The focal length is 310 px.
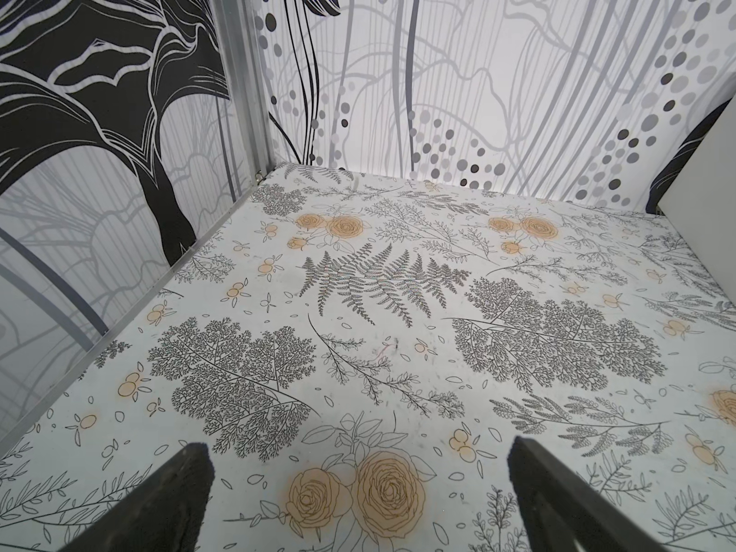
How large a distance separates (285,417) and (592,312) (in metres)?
0.269

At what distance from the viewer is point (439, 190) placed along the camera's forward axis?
42.4cm

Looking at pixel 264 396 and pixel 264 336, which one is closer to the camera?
pixel 264 396

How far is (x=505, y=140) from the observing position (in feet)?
1.342

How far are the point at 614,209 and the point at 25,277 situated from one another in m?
0.603

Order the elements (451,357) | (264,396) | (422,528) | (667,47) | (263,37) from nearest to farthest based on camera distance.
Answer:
(422,528) → (264,396) → (451,357) → (667,47) → (263,37)

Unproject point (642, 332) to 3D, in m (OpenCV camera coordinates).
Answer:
(0.228, 0.044, 0.268)

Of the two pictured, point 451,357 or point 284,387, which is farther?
point 451,357

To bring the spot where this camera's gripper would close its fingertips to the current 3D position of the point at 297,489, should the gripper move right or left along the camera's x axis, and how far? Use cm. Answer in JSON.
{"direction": "left", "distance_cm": 3.6}

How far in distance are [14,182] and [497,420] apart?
0.360 m

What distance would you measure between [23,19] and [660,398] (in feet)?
1.618

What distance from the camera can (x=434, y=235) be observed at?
350 mm

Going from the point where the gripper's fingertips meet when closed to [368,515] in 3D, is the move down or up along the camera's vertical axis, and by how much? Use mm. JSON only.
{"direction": "down", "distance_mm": 69}

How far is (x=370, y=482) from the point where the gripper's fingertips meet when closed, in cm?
10.1

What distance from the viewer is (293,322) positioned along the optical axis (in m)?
0.251

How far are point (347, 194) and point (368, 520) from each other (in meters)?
0.326

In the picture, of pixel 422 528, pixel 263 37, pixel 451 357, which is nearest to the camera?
pixel 422 528

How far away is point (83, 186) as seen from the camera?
0.246 metres

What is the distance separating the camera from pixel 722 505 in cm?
18.3

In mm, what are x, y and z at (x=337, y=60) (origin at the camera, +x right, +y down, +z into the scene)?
(-40, -255, 394)

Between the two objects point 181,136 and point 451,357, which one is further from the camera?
point 181,136

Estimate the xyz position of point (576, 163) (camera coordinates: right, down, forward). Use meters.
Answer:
(0.263, -0.133, 0.408)

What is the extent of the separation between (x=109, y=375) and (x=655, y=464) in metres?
0.359

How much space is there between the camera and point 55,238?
0.764ft

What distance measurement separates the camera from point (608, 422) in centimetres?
21.2

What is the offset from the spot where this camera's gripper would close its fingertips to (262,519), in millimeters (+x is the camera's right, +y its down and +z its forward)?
(-52, 69, 65)

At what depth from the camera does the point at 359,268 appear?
0.301 metres
